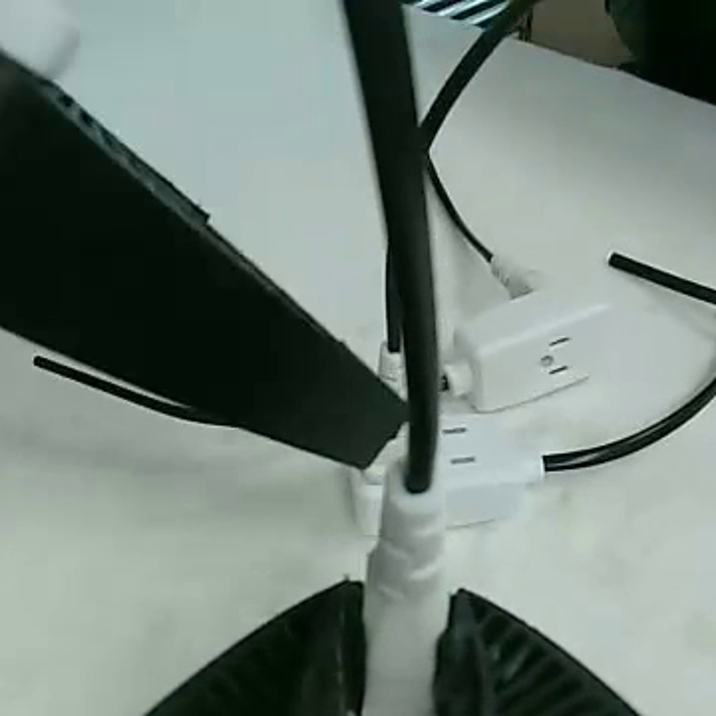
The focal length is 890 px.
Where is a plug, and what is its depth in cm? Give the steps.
Pixel: (537, 343)
Edge pixels: (512, 300), (546, 395)
Size in the image = √((546 − 512)² + (395 − 300)²) = 101 px
True size ≈ 3.3 cm
Depth = focal length × true size / size in the image = 890 × 3.3 / 101 = 29.1 cm
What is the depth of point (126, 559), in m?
0.248
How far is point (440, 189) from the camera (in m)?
0.383
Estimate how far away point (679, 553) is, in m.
0.253
